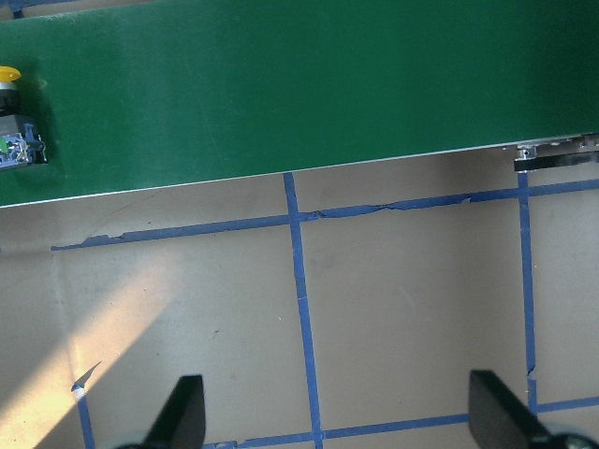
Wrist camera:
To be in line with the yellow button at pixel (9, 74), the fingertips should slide 248 mm to the left.
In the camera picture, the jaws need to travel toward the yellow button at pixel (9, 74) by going up.
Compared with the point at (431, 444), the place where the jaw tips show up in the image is higher.
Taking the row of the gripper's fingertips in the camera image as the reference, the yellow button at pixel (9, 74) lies above it.
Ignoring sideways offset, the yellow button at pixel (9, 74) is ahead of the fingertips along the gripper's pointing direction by 207 mm.
